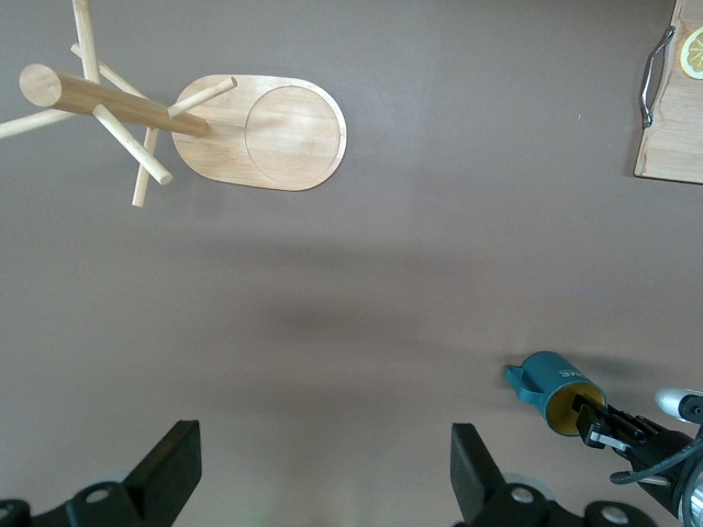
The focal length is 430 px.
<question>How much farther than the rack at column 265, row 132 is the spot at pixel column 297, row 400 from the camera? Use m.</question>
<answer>0.10 meters</answer>
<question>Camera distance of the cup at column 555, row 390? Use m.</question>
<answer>0.53 meters</answer>
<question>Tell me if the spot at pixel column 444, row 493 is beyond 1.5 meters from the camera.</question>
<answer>no</answer>
